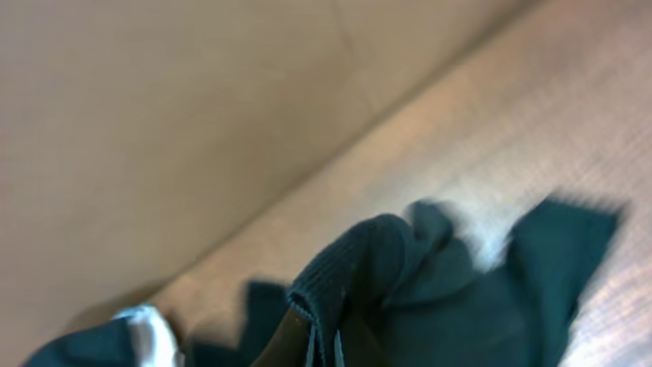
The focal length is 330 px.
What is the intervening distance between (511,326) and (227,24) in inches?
16.39

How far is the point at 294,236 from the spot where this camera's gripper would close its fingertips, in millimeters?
442

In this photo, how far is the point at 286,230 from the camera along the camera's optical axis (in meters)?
0.54

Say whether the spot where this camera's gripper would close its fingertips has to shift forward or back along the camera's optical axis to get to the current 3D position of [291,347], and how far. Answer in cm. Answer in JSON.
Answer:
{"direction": "back", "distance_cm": 3.5}

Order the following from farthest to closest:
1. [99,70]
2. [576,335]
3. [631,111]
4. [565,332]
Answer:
1. [631,111]
2. [576,335]
3. [565,332]
4. [99,70]

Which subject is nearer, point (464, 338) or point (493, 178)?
point (464, 338)

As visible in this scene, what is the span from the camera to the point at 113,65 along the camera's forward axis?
0.28 metres

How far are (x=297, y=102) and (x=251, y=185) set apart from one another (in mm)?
157

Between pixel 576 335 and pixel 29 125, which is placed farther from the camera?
pixel 576 335

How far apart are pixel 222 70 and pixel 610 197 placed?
0.48 metres

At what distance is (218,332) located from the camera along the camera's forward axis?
513 mm

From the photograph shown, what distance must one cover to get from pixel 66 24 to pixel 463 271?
0.43m

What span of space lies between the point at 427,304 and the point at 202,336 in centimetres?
36.2

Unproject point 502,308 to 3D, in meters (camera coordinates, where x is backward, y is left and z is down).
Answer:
(-0.350, -0.187, 0.132)

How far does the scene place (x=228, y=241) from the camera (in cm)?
57.4

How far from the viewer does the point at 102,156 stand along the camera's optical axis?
339 mm

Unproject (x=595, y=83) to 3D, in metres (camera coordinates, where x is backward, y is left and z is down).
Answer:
(-0.457, -0.375, -0.141)

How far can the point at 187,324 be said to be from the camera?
1.764ft

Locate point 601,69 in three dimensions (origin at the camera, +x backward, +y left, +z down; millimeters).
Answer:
(-461, -387, -161)

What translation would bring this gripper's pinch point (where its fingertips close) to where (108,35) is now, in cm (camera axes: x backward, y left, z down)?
(-16.6, 17.3, -15.3)

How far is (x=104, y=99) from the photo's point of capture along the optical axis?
29.6 centimetres

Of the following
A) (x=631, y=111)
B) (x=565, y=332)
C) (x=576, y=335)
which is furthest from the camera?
(x=631, y=111)

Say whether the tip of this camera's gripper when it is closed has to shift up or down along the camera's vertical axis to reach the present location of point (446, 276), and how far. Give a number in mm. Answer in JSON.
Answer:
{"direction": "down", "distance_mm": 69}

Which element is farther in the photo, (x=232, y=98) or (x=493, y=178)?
(x=493, y=178)

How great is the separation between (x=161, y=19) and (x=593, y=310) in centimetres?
52.2

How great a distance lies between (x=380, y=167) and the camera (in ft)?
1.72

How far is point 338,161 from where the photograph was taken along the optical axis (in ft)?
1.83
